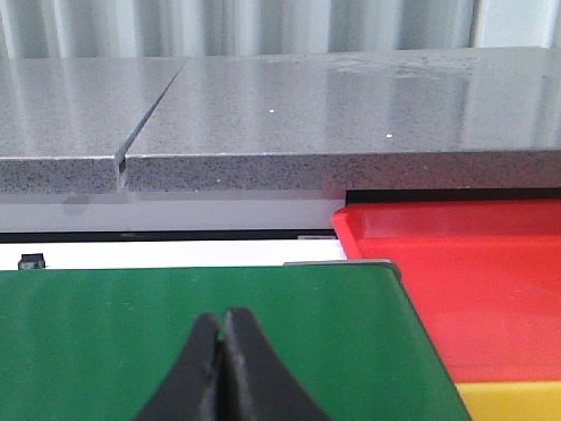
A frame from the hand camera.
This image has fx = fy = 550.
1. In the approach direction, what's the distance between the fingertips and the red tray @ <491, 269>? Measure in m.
0.329 m forward.
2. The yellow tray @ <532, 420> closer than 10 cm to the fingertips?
No.
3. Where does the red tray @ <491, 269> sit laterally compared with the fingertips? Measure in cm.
23.4 cm to the right, more or less.
